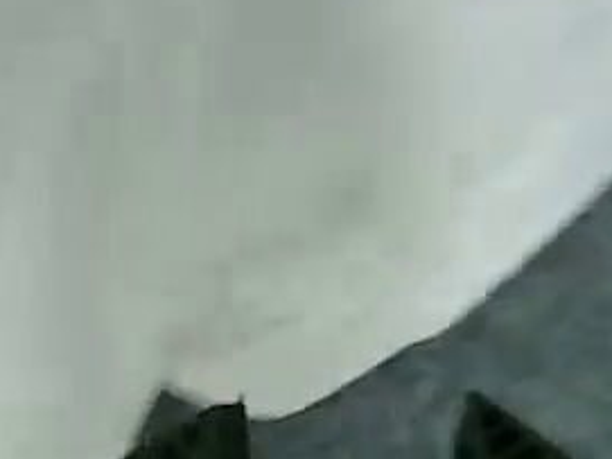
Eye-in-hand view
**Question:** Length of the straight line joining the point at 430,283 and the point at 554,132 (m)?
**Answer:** ~0.033 m

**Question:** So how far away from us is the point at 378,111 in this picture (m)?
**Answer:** ~0.177 m

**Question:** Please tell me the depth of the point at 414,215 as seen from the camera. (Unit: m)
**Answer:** ~0.178 m

